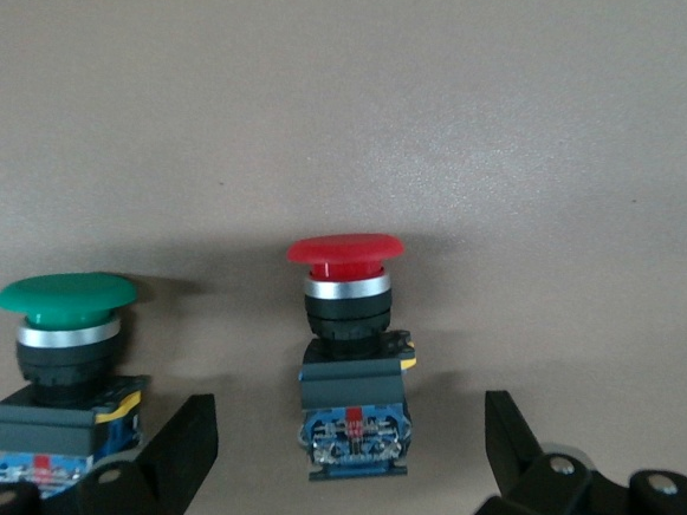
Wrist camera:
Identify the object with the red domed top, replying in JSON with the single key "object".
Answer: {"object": "push button"}
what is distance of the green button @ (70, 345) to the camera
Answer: approx. 0.148m
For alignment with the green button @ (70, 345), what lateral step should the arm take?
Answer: 0.091m left
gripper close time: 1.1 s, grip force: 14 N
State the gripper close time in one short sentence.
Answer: The gripper close time is 1.1 s.
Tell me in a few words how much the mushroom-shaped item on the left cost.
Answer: Can't tell from the photo.
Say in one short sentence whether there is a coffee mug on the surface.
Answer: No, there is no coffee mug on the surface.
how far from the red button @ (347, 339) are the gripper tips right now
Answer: approx. 0.025m
